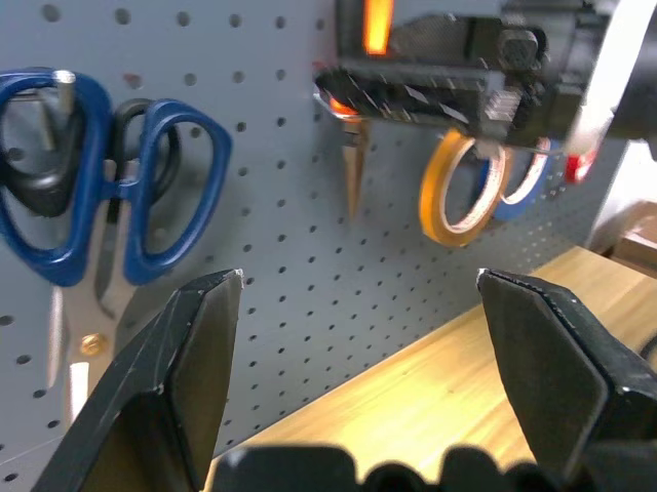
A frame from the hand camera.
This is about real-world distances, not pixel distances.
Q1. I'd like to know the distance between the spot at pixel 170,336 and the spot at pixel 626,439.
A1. 7.5 cm.

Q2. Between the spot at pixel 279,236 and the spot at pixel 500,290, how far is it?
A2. 17.7 cm.

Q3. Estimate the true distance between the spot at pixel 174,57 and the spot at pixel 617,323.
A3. 54.7 cm.

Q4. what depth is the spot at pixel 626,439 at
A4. 6.2 cm.

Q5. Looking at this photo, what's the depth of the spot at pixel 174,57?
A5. 17.5 cm.

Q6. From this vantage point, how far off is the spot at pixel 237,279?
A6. 10.7 cm.

